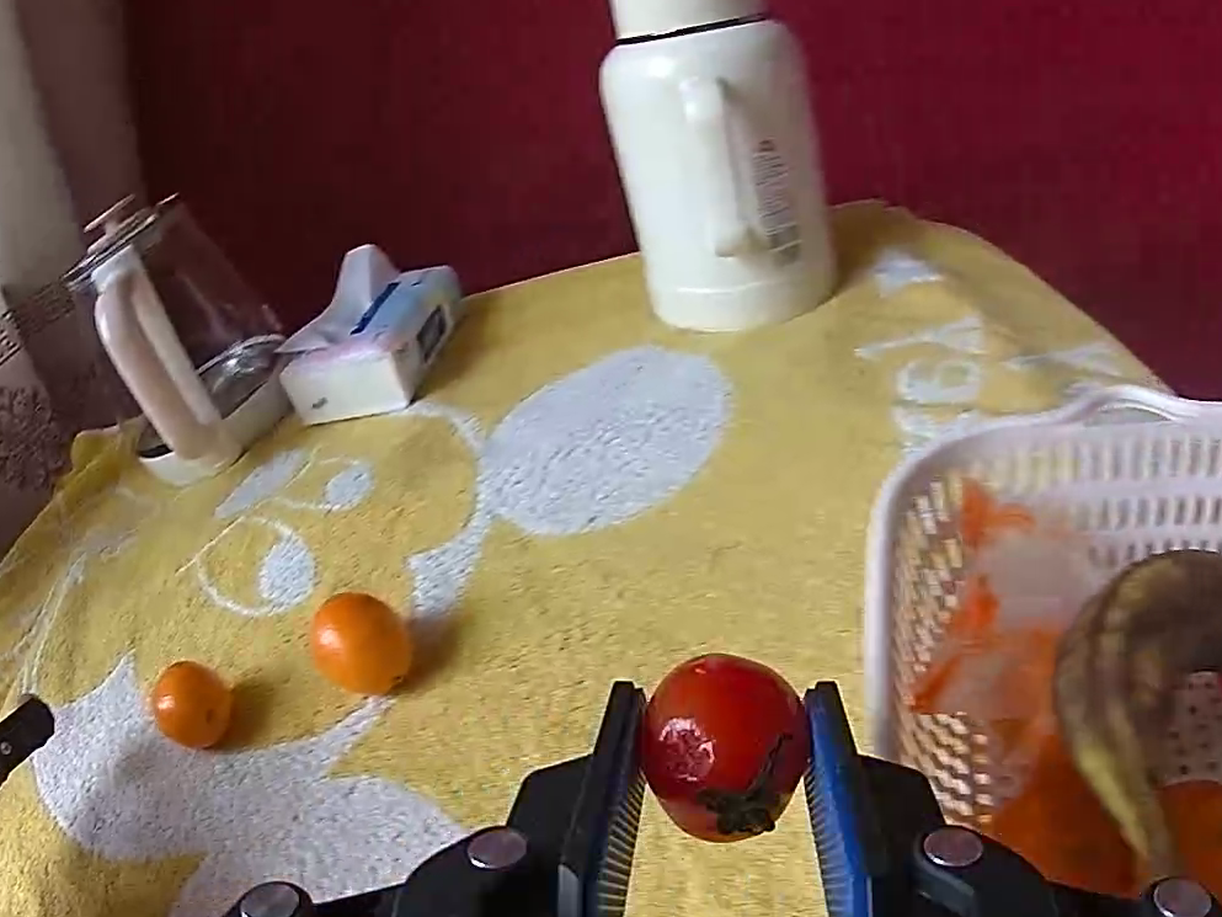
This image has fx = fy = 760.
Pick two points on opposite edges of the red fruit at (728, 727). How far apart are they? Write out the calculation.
Physical span ≈ 3.0 cm
Endpoints: (700, 840), (746, 658)
Apparent span = sqrt((746 - 700)^2 + (840 - 658)^2) = 188 px
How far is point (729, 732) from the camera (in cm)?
10.7
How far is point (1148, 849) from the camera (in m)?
0.12
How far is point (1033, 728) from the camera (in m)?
0.17
